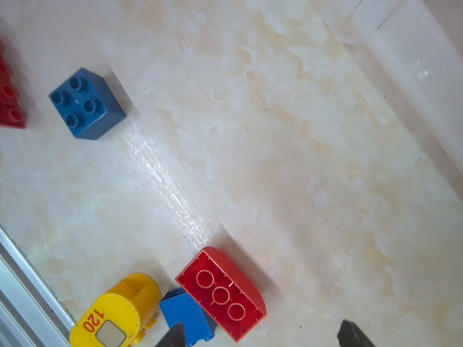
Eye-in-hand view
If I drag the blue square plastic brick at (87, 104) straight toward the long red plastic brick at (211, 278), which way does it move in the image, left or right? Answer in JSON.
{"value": "right"}
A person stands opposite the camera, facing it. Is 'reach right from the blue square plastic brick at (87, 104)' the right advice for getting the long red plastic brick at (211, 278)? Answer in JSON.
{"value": "no"}
